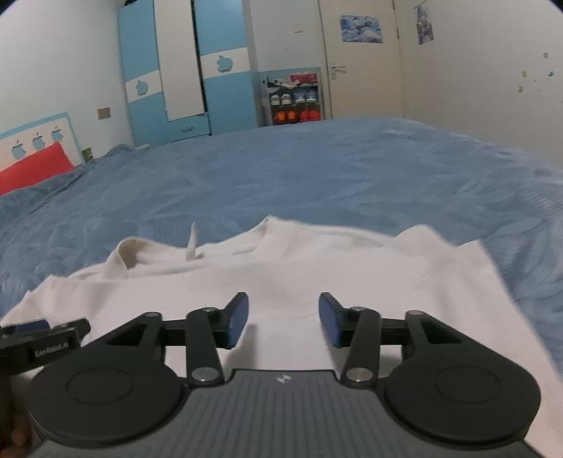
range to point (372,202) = 0.32 m
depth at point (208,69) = 1.69 m
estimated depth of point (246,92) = 1.80 m
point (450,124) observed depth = 1.58 m
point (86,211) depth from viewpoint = 0.50 m
